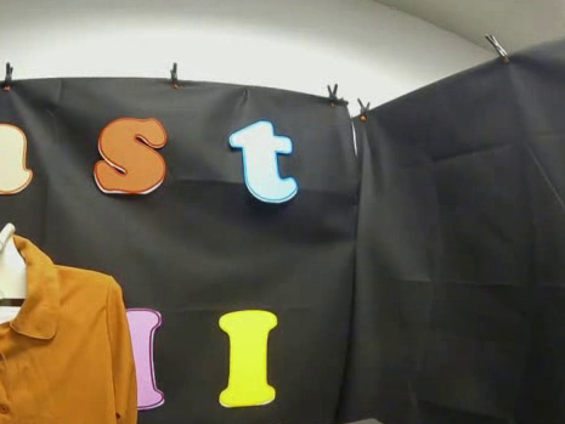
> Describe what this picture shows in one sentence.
A collared garment hangs in front of a clipped-up dark backdrop decorated with colourful cut-out letters, with a pale wall and ceiling above.
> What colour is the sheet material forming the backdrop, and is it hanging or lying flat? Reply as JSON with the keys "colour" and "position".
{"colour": "black", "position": "hanging"}
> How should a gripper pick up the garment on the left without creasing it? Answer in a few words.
Lift it by its hanger.
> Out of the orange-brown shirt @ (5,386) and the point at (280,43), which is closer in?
The orange-brown shirt @ (5,386).
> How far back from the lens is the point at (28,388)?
42.6 centimetres.
